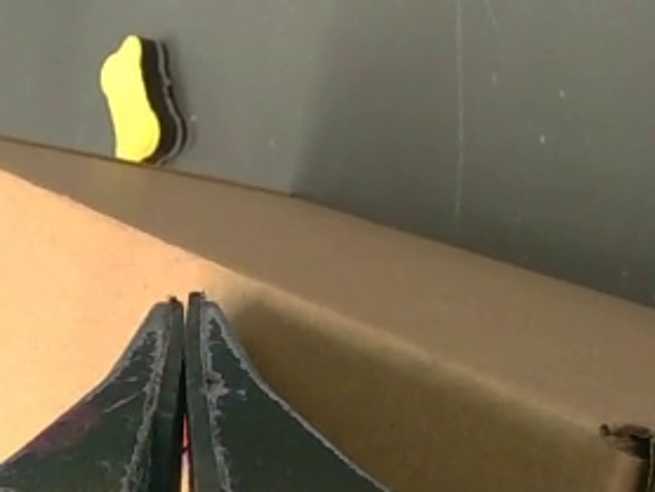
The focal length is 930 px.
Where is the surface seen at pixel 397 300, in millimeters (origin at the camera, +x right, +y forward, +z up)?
(11, 163, -9)

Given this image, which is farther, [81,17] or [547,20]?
[81,17]

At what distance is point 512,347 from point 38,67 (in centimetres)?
52.0

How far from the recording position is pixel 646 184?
299mm

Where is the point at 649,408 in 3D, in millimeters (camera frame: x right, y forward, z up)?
(39, 120, -20)

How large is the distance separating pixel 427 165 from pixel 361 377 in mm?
238

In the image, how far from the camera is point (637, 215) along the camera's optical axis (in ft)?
0.983

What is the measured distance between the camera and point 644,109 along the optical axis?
302mm

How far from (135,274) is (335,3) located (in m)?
0.263

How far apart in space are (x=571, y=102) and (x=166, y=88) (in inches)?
9.21

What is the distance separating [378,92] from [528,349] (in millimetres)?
250

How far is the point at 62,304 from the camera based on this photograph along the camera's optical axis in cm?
18.4

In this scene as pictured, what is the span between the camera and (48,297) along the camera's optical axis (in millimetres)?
188

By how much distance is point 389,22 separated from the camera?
38.0cm

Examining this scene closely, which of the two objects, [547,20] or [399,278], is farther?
[547,20]

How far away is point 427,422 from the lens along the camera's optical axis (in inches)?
4.72

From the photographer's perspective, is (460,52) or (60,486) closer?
(60,486)

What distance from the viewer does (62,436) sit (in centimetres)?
8.9

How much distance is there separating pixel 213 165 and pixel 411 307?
305 mm

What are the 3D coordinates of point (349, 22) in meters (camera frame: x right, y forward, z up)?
(0.009, 0.396, 0.096)

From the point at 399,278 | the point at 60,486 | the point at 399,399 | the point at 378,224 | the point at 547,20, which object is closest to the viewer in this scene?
the point at 60,486

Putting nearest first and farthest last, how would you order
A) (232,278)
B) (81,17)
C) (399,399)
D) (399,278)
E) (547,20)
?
1. (399,399)
2. (232,278)
3. (399,278)
4. (547,20)
5. (81,17)

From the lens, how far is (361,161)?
1.258ft
